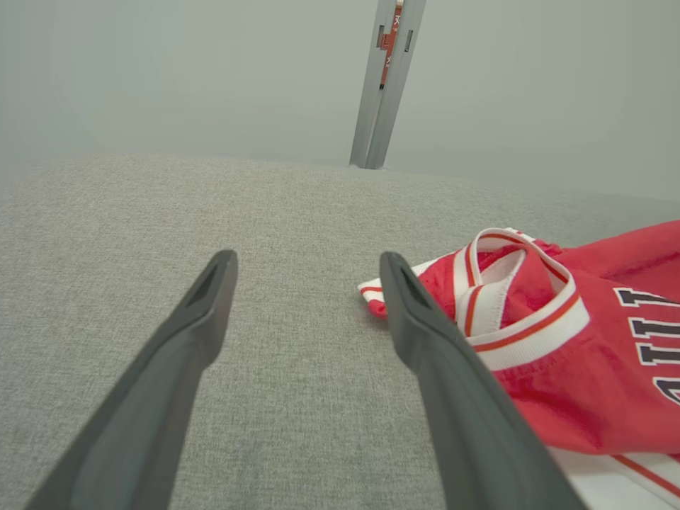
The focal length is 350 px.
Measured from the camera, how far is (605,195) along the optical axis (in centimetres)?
48.1

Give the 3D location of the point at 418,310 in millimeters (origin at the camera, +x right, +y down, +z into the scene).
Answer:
(18, 13, 86)

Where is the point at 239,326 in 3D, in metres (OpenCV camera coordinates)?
(-0.060, 0.043, 0.202)

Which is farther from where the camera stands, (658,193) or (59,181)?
(658,193)

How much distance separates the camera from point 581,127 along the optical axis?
762 mm

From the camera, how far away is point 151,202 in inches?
11.28

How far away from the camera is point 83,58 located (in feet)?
1.774

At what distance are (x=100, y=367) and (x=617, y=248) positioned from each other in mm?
361

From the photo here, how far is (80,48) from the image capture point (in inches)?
20.90

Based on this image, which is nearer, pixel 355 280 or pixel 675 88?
pixel 355 280

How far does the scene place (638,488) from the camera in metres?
0.171

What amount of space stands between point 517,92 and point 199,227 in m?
0.695

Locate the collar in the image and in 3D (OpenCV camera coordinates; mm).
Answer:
[517, 312], at (87, 28, 181)

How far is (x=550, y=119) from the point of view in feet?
2.435

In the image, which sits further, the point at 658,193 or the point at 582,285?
the point at 658,193

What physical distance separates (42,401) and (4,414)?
17 millimetres

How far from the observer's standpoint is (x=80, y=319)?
0.186 m

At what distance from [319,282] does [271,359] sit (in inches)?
2.68
